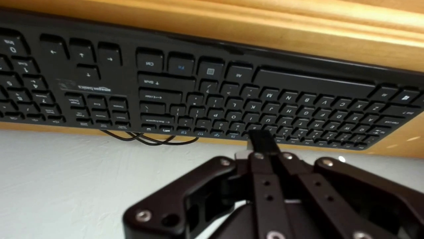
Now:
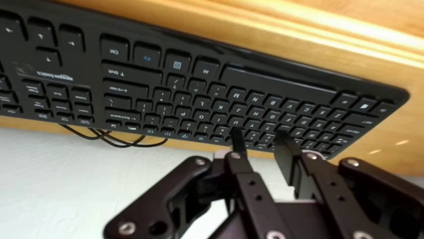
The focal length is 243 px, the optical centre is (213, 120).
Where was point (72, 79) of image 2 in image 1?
[110, 90]
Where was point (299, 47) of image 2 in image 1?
[335, 43]
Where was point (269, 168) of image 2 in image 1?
hidden
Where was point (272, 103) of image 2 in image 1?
[306, 100]
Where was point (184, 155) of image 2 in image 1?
[213, 150]
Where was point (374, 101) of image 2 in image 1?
[416, 92]
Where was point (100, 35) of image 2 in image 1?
[136, 49]
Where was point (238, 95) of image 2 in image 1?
[270, 95]
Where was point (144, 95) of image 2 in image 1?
[177, 100]
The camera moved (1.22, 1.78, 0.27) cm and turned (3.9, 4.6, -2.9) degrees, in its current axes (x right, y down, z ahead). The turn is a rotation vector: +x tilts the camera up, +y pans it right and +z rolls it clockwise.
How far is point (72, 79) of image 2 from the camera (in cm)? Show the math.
Match in image 1: (110, 90)
Lens distortion: small
Corrected for the turn = (110, 90) rotated by (-3.9, -4.6, 2.9) degrees = (88, 100)
Shift in y = 100 - 79 = 21 px
Pixels from centre = 100 - 120 = -20 px
Depth = (focal length · move down - pixels from centre · move ahead) / shift = (243 · 1.78 - (-20) · 0.27) / 21 = (432.54 - (-5.4)) / 21 = 437.94 / 21 = 20.9 cm
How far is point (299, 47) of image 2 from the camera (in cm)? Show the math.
Match in image 1: (335, 43)
Lens distortion: small
Corrected for the turn = (335, 43) rotated by (-3.9, -4.6, 2.9) degrees = (313, 69)
Shift in y = 69 - 47 = 22 px
Pixels from centre = 69 - 120 = -51 px
Depth = (focal length · move down - pixels from centre · move ahead) / shift = (243 · 1.78 - (-51) · 0.27) / 22 = (432.54 - (-13.77)) / 22 = 446.31 / 22 = 20.3 cm
